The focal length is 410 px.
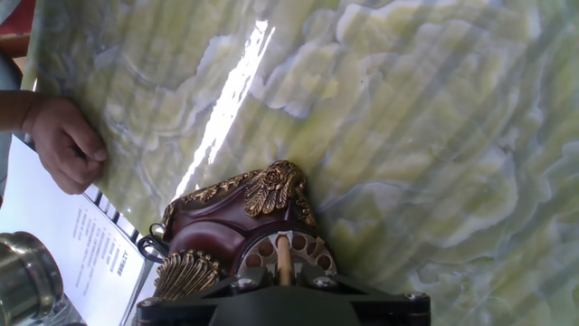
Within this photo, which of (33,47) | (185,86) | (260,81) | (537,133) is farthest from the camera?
(33,47)

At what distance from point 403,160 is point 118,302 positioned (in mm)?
488

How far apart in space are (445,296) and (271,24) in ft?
0.93

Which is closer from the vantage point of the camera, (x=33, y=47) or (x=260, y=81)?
(x=260, y=81)

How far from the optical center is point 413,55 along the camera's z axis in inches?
12.52

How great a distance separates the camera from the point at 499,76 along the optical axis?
0.29 m

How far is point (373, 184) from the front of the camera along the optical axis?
361 millimetres

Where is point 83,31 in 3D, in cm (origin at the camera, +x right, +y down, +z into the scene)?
(-25.7, -15.7, 50.6)

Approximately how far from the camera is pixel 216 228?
0.37 m

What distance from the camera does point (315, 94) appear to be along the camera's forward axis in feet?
1.21

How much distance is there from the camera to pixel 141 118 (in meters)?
0.49

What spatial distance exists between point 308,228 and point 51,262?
0.618ft

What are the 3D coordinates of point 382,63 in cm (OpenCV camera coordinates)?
(7.3, -7.7, 33.2)

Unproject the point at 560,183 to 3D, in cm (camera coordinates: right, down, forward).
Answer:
(18.9, 1.7, 28.9)

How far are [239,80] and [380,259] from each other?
0.22m

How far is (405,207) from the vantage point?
351mm

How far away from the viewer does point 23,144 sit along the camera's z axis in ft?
2.06

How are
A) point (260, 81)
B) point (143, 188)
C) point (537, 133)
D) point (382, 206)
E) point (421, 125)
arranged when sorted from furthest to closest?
point (143, 188)
point (260, 81)
point (382, 206)
point (421, 125)
point (537, 133)

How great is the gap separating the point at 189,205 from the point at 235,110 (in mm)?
108

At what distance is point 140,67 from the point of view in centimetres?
47.2

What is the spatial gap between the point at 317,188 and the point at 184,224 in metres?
0.14

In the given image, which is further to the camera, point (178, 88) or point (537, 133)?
point (178, 88)
